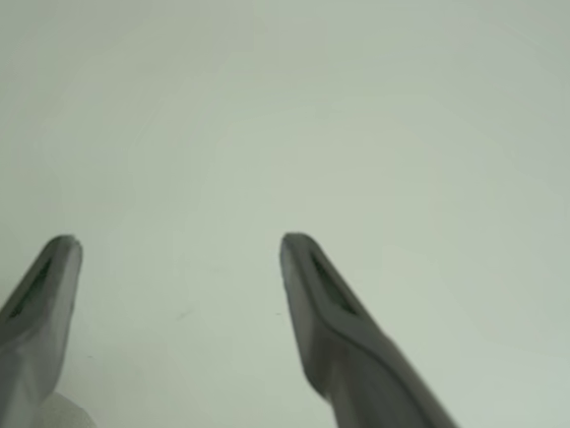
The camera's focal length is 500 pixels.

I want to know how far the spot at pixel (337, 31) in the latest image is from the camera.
Maybe 64.6 cm.
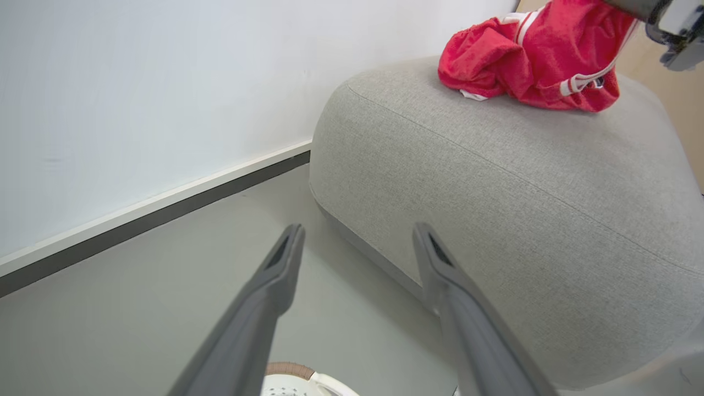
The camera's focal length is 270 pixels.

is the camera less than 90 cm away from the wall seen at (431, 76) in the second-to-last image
Yep.
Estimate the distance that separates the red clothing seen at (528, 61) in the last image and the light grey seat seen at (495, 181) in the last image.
Around 16.3 cm, point to point.
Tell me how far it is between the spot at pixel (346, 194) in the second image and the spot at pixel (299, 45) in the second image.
Roughly 36.3 cm.
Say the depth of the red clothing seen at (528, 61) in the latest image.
I'd say 32.5 cm.
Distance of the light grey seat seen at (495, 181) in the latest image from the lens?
Somewhere near 30.7 cm.
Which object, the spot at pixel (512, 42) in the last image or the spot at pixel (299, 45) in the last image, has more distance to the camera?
The spot at pixel (299, 45) in the last image is deeper.
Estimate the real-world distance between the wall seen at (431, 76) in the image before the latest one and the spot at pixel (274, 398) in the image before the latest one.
Roughly 63.7 cm in a straight line.
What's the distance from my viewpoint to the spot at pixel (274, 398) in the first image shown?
97.6 cm.
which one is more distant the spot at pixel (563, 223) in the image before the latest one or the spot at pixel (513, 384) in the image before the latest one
It's the spot at pixel (513, 384) in the image before the latest one.
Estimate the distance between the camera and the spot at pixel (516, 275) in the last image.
31.1 cm.
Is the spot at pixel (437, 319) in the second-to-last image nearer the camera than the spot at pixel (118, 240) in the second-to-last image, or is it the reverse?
It's the spot at pixel (118, 240) in the second-to-last image.
